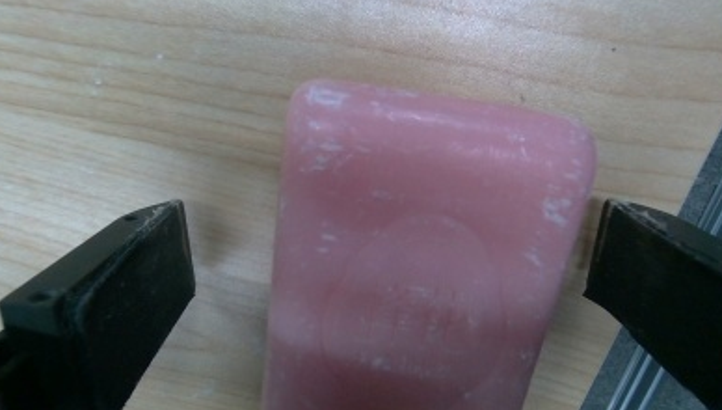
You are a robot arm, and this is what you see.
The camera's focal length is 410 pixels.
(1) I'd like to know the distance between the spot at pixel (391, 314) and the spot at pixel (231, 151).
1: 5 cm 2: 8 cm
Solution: 1
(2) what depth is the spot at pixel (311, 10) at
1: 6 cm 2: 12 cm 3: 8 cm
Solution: 3
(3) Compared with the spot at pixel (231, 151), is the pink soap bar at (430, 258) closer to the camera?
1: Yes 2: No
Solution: 1
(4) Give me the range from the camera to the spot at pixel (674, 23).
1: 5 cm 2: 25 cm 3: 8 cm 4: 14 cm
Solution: 3
